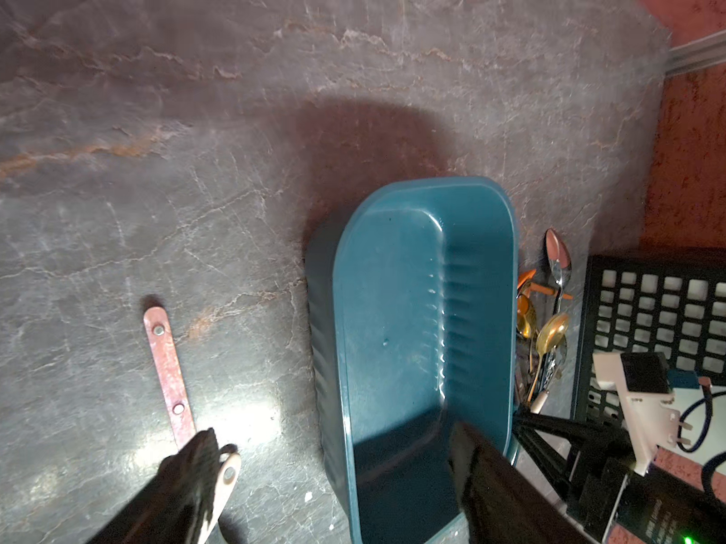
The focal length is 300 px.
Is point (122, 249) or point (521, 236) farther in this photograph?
point (521, 236)

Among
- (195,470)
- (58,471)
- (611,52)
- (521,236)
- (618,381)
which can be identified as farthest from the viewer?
(611,52)

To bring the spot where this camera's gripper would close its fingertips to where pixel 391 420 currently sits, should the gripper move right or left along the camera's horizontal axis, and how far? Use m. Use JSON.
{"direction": "right", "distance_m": 0.033}

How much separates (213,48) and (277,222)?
99 millimetres

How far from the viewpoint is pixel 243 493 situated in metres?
0.210

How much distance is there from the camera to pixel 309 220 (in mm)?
215

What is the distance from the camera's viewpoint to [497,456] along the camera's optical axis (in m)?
0.081

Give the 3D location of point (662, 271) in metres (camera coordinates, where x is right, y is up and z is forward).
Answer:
(0.371, 0.001, 0.418)

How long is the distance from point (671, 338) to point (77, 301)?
1.959ft

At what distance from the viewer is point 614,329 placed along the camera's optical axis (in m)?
0.460

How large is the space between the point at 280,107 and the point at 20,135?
12.9cm

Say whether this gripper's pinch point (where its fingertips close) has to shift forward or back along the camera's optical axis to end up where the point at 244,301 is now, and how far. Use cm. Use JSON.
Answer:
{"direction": "forward", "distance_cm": 9.9}

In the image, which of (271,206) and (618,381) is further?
(618,381)

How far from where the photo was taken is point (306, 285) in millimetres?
219

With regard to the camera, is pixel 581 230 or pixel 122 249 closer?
pixel 122 249

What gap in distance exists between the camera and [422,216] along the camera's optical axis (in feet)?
0.895

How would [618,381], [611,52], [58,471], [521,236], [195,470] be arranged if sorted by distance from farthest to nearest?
[611,52] → [521,236] → [618,381] → [58,471] → [195,470]

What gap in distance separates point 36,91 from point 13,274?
8.1 centimetres

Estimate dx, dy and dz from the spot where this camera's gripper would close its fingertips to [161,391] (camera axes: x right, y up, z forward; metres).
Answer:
(-0.112, -0.017, 0.077)

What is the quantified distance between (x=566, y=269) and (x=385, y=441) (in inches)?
11.72

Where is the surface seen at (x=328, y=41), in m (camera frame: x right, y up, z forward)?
(-0.024, 0.147, 0.206)

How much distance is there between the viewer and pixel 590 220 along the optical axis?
1.527ft

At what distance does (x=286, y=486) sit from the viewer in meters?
0.230

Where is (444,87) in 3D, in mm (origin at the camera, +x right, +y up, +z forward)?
(69, 150, 272)

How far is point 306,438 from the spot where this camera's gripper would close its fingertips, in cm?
16.1

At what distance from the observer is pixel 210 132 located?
0.560 ft

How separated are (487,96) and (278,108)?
216mm
